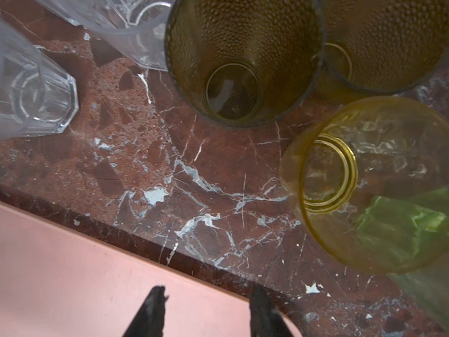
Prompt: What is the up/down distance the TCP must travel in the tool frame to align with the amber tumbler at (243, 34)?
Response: up: 82 millimetres

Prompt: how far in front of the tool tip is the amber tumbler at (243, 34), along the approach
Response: 132 millimetres

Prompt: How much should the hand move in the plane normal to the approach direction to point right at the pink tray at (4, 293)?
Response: left: 185 millimetres; down: 122 millimetres

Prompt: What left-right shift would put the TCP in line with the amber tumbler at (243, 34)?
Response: right: 31 millimetres

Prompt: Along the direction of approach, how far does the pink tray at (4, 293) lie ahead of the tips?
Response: 93 millimetres

